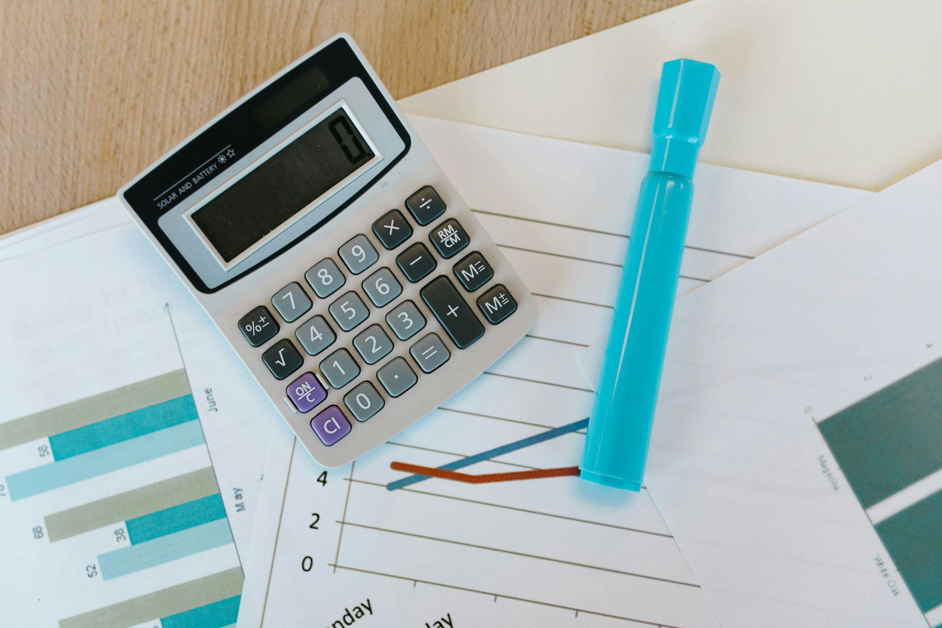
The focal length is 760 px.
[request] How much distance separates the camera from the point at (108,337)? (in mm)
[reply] Somewhere near 251 mm.
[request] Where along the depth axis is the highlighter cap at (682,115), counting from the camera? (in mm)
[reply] Depth: 228 mm.
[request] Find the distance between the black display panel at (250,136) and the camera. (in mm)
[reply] Looks like 228 mm.
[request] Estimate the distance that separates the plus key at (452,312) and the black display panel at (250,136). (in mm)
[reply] Straight line: 80 mm.
